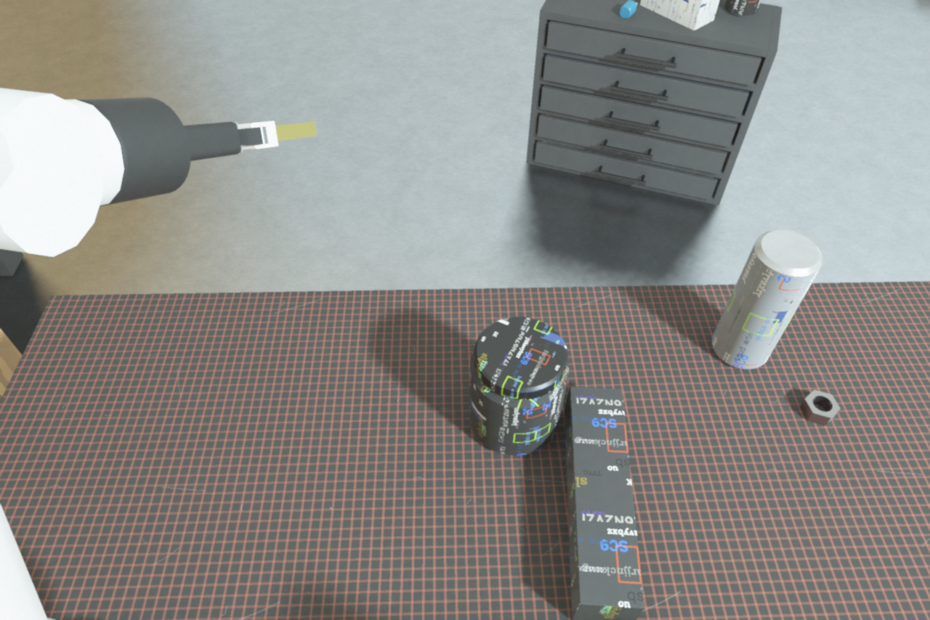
If I'm looking through this camera, how far away is the box at column 601, row 508? Measure in m. Just the number.
0.514
Range to the jar at column 517, row 385? Measure in m. Just the number.
0.512
Guess how far the point at column 593, row 459 is from the lens. Measure in m. Just the number.
0.540
Could you tell me how far apart the point at column 786, row 29 and the can at column 766, row 298 really are? Measure in m. Just the number.
2.258
distance camera the point at column 371, row 62
Measure in m. Just the number.
2.253
Give me the difference in range between the point at column 243, row 102 and the can at column 766, row 298, the first being farther. Measure in m. Just the number.
1.534
